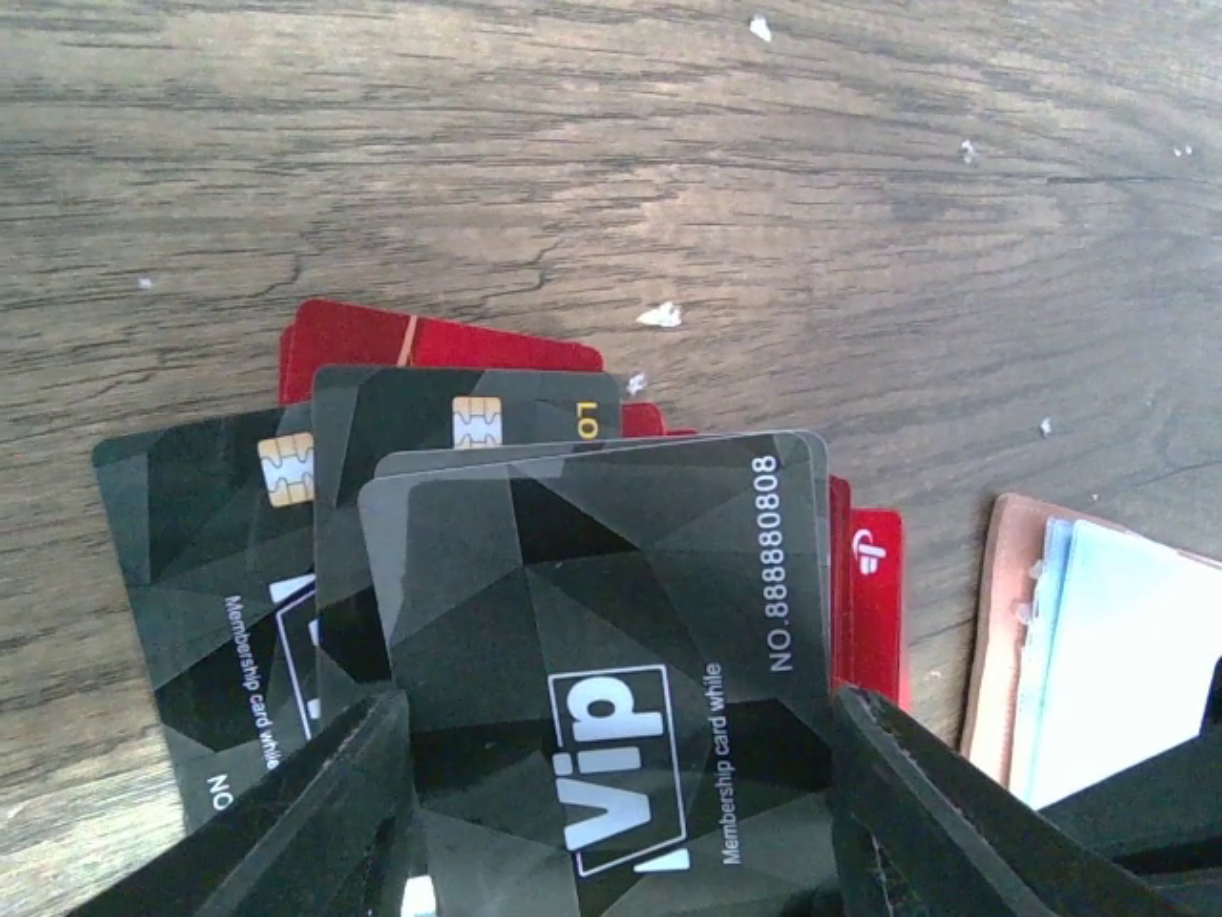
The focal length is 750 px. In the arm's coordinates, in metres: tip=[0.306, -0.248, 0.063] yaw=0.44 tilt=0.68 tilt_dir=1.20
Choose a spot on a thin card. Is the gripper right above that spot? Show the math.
Thin card: at (210, 514)
Spot straight below the gripper: (623, 737)
Offset right in the picture ~ -0.045 m
Offset up in the picture ~ 0.028 m
Picture right, in the arm's axes = (cos(yaw), sin(yaw)) = (cos(0.44), sin(0.44)) = (0.905, 0.426)
Picture up, in the arm's axes = (-sin(yaw), cos(yaw)) = (-0.426, 0.905)
Move = offset right * picture right + offset up * picture up = -0.045 * (0.905, 0.426) + 0.028 * (-0.426, 0.905) = (-0.053, 0.006) m
Target = tip + move = (0.306, -0.248) + (-0.053, 0.006) = (0.253, -0.242) m
Distance to move = sqrt((-0.053)**2 + 0.006**2) = 0.053 m
Lined up (within 0.02 m)? 0.053 >= 0.02, so no
